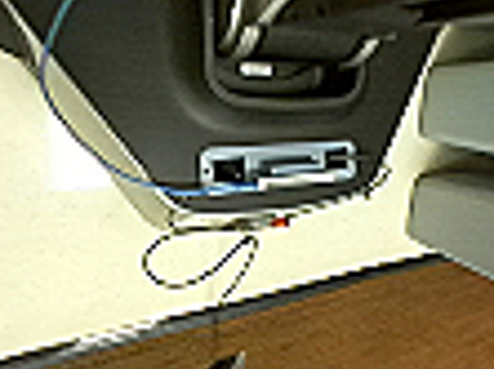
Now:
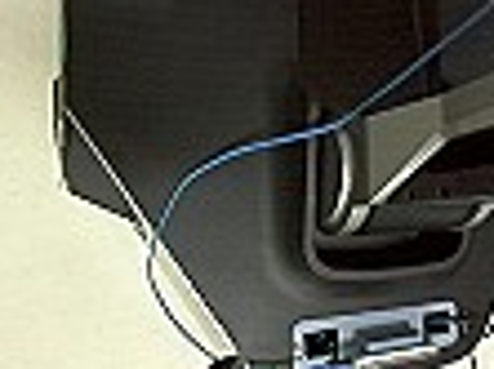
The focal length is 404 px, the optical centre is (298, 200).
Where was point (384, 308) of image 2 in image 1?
[288, 142]
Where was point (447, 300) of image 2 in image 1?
[345, 138]
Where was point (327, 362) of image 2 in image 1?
[233, 183]
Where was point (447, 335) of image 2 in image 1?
[345, 171]
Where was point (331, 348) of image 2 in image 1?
[238, 178]
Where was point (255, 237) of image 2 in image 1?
[155, 57]
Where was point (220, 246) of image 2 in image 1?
[118, 64]
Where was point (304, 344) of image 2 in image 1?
[212, 169]
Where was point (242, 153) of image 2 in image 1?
out of view
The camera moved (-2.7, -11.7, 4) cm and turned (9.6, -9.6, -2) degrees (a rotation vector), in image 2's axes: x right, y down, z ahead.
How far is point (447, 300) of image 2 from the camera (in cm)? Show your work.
Match in image 1: (345, 138)
Lens distortion: small
Corrected for the turn = (345, 138) rotated by (-9.6, 9.6, 2) degrees = (416, 208)
Shift in y = 208 - 300 = -92 px
Pixels from centre = 208 - 200 = 8 px
Depth = (focal length * move down - pixels from centre * move ahead) / shift = (404 * (-11.7) - 8 * 4) / (-92) = (-4726.8 - 32) / (-92) = -4758.8 / (-92) = 51.7 cm
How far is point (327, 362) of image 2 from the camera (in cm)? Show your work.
Match in image 1: (233, 183)
Lens distortion: small
Corrected for the turn = (233, 183) rotated by (-9.6, 9.6, 2) degrees = (301, 250)
Shift in y = 250 - 362 = -112 px
Pixels from centre = 250 - 200 = 50 px
Depth = (focal length * move down - pixels from centre * move ahead) / shift = (404 * (-11.7) - 50 * 4) / (-112) = (-4726.8 - 200) / (-112) = -4926.8 / (-112) = 44.0 cm
